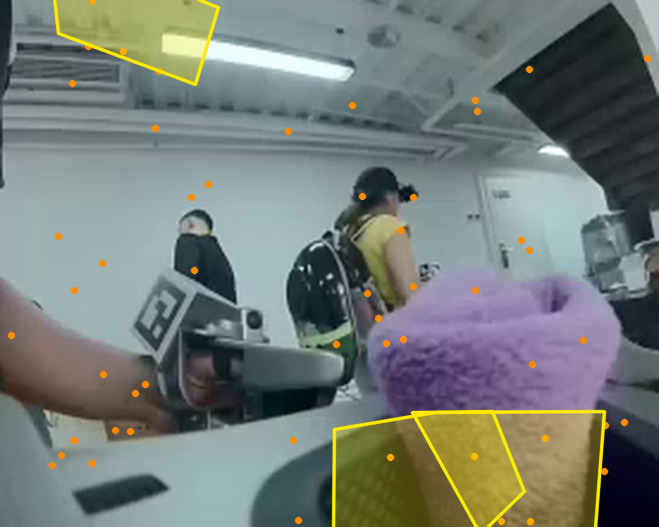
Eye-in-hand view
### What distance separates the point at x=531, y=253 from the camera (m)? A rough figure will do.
4.2

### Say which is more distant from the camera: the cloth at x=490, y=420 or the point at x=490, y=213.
point at x=490, y=213

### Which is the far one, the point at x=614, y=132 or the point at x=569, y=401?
point at x=614, y=132

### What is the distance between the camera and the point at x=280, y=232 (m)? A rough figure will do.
3.5

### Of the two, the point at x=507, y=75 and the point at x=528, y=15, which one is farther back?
point at x=507, y=75

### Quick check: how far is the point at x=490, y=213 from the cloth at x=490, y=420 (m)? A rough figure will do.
4.5

